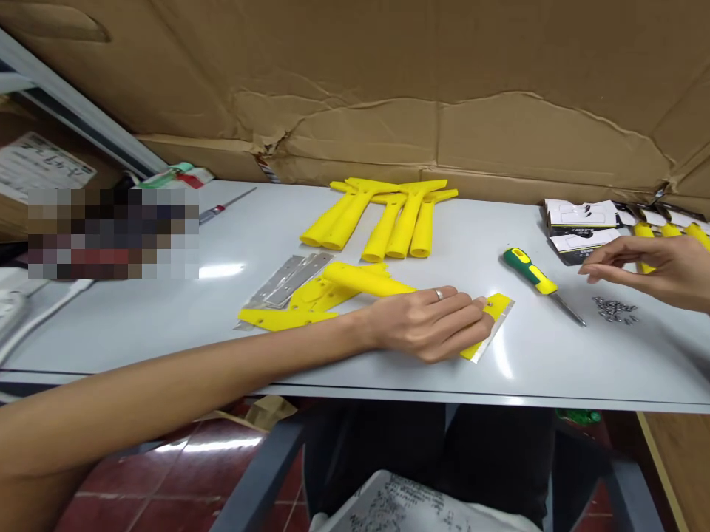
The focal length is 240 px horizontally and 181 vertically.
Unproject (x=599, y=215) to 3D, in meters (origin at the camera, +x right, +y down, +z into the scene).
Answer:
(0.364, -0.109, 0.257)

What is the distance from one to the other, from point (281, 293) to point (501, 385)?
281mm

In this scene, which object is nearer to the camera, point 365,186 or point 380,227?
point 380,227

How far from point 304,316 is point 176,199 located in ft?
1.031

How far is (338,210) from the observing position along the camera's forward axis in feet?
1.277

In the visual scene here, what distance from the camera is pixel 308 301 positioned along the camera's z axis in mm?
323

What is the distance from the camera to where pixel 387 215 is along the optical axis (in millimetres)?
365

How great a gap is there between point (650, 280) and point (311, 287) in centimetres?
35.6

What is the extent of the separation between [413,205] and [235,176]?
13.43 inches

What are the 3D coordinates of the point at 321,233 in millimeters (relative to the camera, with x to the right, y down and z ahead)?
(-39, -59, 367)

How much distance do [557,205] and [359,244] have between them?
0.330m

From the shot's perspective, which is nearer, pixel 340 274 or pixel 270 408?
pixel 340 274

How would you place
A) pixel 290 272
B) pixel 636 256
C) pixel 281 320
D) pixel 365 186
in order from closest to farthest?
1. pixel 636 256
2. pixel 281 320
3. pixel 290 272
4. pixel 365 186

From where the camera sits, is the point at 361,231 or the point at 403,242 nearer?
the point at 403,242

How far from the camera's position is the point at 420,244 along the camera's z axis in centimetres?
31.4

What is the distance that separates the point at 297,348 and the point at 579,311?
0.303 m

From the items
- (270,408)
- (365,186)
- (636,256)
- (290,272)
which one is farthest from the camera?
(270,408)

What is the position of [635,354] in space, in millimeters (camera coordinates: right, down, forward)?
(289, 131, 164)

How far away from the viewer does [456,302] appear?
0.186m

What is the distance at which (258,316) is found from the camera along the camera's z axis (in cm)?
32.7

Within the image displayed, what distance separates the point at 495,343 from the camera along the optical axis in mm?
223

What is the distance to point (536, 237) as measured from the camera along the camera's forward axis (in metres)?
0.291

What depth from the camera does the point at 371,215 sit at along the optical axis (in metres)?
0.407
